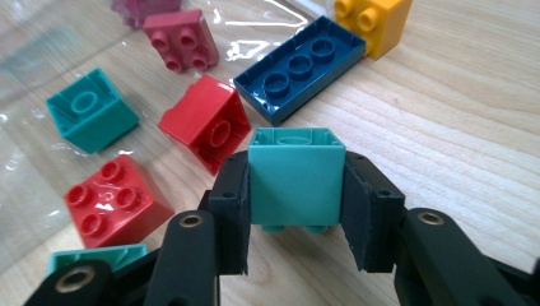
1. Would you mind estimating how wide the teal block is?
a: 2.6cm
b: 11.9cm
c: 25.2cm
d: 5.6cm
a
